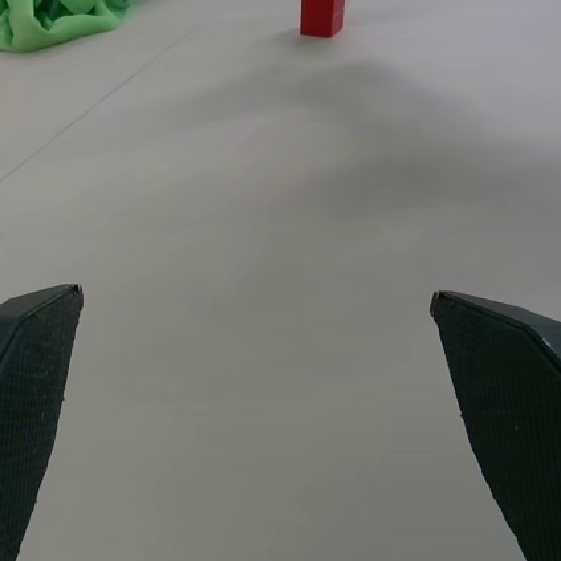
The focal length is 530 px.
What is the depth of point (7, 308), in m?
0.08
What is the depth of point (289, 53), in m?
0.45
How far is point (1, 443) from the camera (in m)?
0.07
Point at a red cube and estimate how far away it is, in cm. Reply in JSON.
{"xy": [324, 9], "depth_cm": 45.6}
